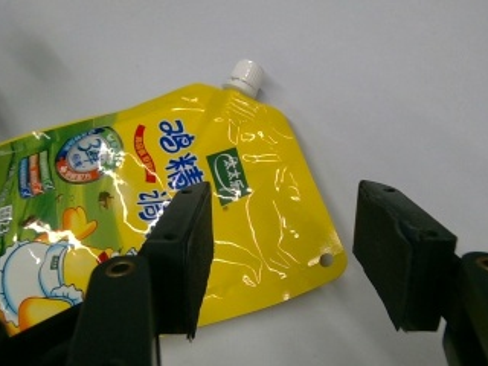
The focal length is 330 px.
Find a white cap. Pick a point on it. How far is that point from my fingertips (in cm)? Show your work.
Where the fingertips would meet: at (281, 208), depth ≈ 11.2 cm
White cap: at (246, 78), depth ≈ 20.3 cm
Forward = object depth − fingertip depth = 20.3 − 11.2 = 9.1 cm
Right of the fingertips ≈ -1.4 cm
Down from the fingertips ≈ -7.3 cm
Total distance = √(forward² + right² + down²) = √(9.1² + (-1.4)² + (-7.3)²) = 11.7 cm
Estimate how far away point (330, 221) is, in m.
0.164
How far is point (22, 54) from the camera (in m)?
0.281
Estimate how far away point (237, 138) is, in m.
0.199
